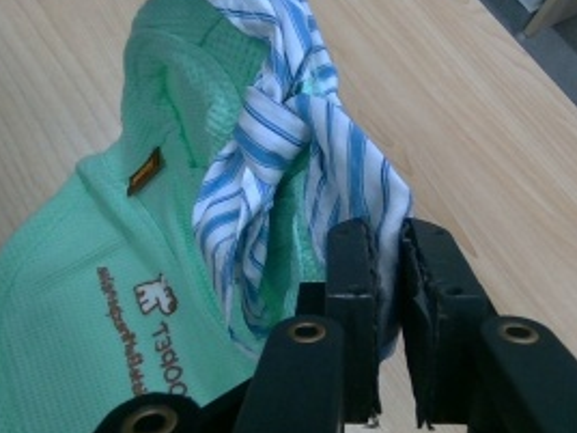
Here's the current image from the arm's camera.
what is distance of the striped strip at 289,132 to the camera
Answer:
10.4 centimetres
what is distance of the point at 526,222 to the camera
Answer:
31.7 centimetres
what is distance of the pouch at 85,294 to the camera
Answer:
25.0 centimetres
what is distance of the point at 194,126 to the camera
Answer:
16.4 centimetres
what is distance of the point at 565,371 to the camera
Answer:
5.7 centimetres
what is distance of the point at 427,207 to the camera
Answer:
31.0 centimetres
